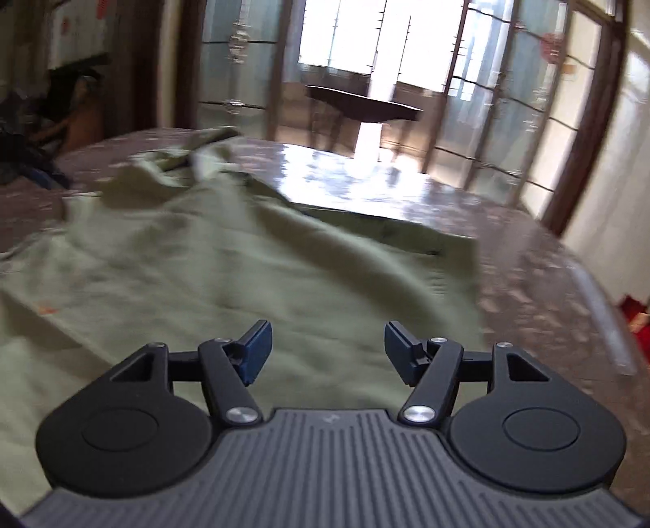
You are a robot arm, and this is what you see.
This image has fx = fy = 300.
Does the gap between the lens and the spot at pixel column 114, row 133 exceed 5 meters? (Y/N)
N.

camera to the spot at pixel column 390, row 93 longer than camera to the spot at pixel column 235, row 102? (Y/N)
Y.

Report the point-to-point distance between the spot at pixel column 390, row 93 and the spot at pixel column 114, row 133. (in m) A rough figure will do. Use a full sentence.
The 3D distance between the spot at pixel column 390, row 93 and the spot at pixel column 114, row 133 comes to 2.9 meters.

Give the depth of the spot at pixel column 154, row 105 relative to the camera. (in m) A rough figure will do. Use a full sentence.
The z-distance from the camera to the spot at pixel column 154, row 105 is 2.0 meters.

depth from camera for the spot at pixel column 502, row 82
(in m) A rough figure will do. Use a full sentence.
The distance between the camera and the spot at pixel column 502, row 82 comes out to 1.6 meters.

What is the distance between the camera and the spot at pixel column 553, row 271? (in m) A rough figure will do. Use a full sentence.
The spot at pixel column 553, row 271 has a depth from the camera of 0.4 meters.

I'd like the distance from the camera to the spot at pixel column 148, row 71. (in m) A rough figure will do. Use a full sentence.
The distance from the camera to the spot at pixel column 148, row 71 is 1.8 meters.

